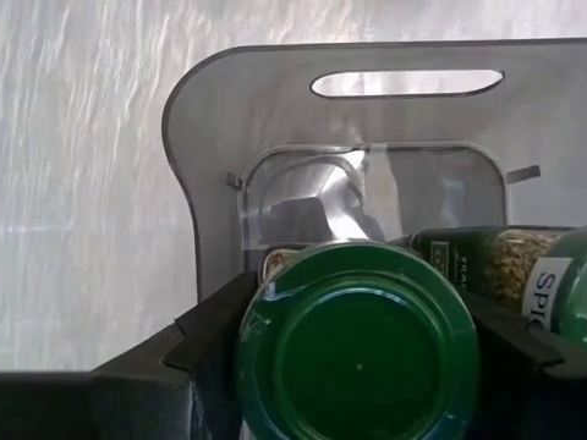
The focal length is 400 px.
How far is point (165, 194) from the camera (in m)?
0.184
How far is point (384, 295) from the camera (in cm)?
6.8
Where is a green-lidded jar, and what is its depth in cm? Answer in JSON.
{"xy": [357, 342], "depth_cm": 6.7}
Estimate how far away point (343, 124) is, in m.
0.156
